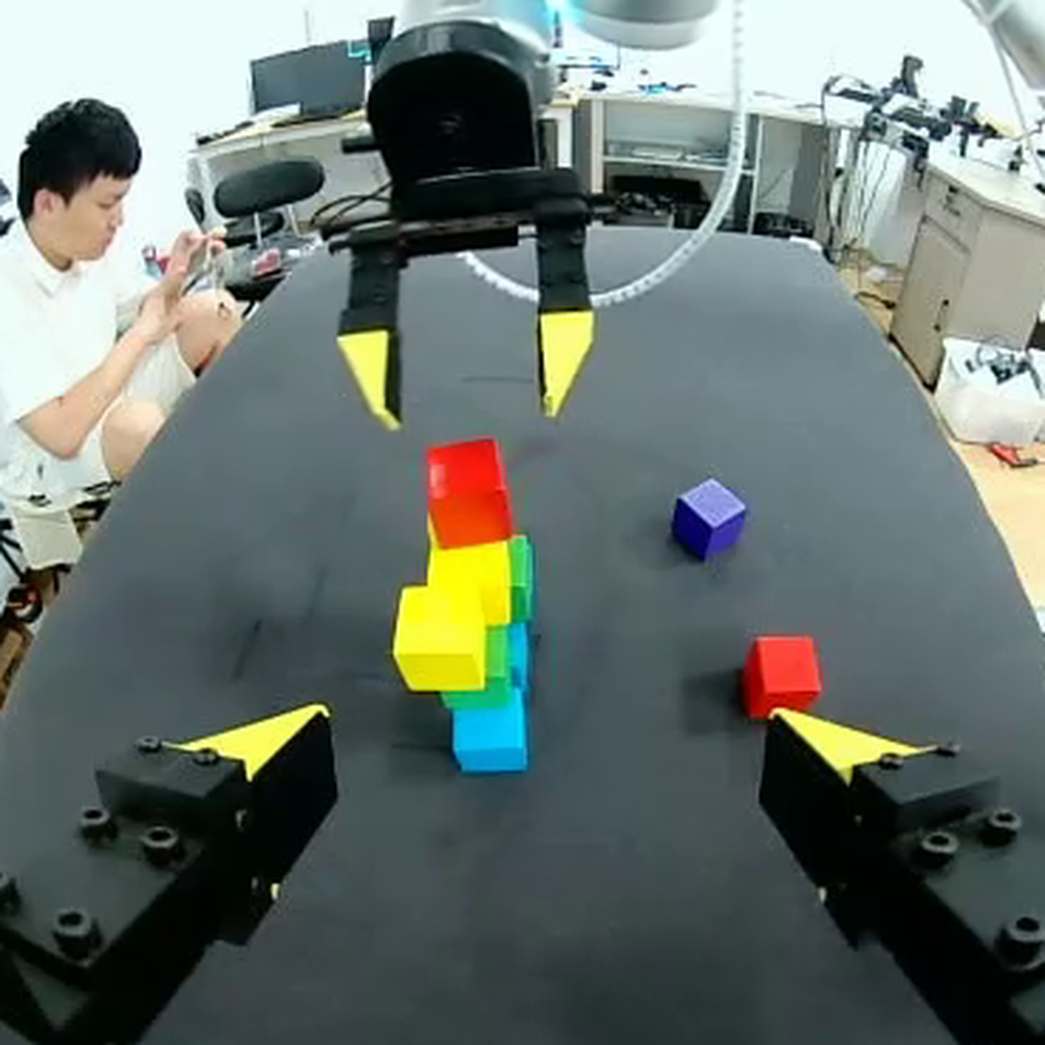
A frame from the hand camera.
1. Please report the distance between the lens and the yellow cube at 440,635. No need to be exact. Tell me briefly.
8 in from the camera.
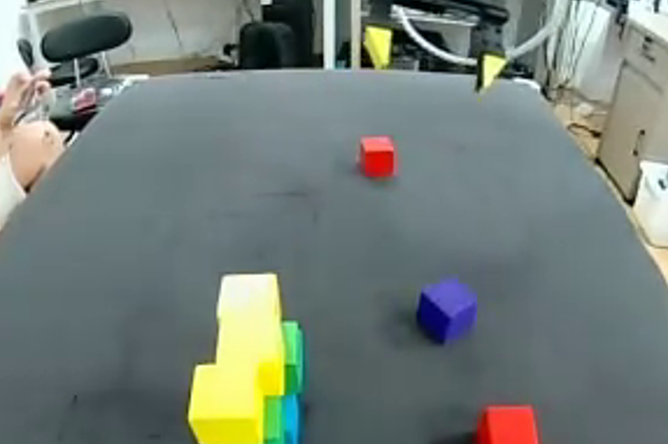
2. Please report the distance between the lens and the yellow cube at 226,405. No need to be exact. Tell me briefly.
8 in from the camera.
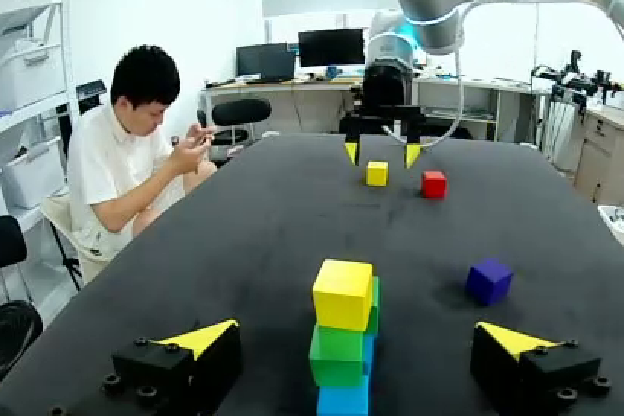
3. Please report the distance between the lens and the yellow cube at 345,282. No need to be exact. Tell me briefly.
7 in from the camera.
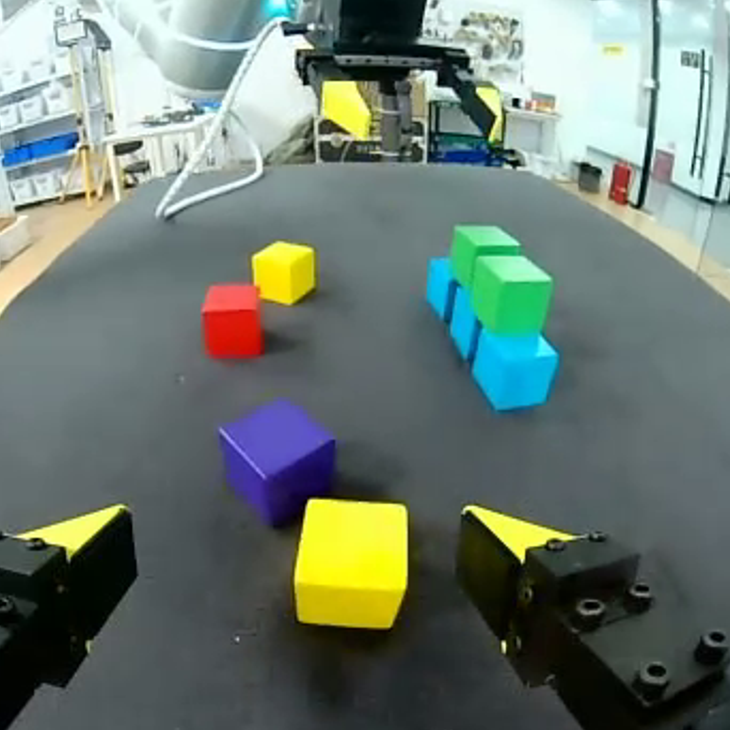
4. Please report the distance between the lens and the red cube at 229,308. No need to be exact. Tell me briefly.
9 in from the camera.
